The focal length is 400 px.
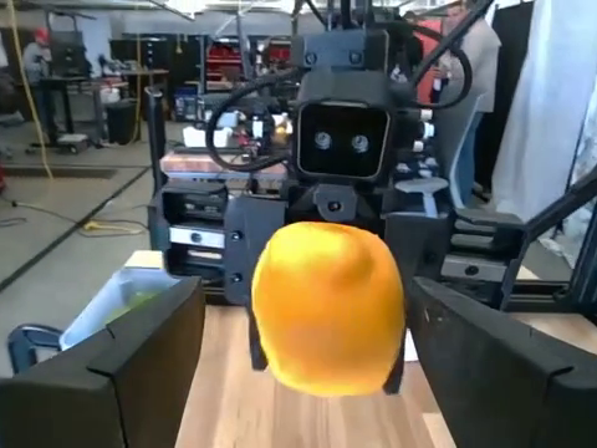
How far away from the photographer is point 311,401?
0.46 m

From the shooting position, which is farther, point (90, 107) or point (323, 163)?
point (90, 107)

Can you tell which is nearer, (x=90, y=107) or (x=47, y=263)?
(x=47, y=263)

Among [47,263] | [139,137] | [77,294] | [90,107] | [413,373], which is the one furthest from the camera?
[139,137]

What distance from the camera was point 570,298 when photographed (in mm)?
645

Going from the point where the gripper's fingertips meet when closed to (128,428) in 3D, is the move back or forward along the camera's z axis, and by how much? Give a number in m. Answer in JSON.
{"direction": "back", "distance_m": 0.050}

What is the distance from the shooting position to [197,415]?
42.7cm

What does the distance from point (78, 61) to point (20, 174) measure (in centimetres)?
168.6

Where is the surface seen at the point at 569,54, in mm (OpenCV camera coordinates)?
(1888, -1188, 2926)

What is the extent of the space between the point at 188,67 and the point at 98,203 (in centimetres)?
238.9

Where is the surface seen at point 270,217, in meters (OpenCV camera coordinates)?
(-0.014, -0.003, 0.192)

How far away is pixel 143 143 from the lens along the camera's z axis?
227.17 inches

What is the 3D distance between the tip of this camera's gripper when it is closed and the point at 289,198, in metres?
0.10

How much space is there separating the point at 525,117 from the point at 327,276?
370.2cm

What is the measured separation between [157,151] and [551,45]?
296.6 cm

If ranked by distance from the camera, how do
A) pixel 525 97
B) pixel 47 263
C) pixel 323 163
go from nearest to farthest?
1. pixel 323 163
2. pixel 47 263
3. pixel 525 97

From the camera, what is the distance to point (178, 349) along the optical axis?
0.266 ft

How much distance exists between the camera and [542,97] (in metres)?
3.10

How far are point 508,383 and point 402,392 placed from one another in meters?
0.45

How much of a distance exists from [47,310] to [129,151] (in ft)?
12.36

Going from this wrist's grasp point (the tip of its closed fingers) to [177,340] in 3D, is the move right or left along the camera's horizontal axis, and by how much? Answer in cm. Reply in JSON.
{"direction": "left", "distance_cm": 2.8}

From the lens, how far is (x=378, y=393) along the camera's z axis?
47.3 cm

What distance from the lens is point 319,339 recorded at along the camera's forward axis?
0.11 m

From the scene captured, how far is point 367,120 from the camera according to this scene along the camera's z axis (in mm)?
193

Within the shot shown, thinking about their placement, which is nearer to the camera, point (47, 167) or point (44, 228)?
point (44, 228)

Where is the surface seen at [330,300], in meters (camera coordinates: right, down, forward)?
(0.008, 0.020, 0.108)

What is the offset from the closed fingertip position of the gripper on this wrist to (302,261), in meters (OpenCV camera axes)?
(-0.002, -0.010, 0.000)
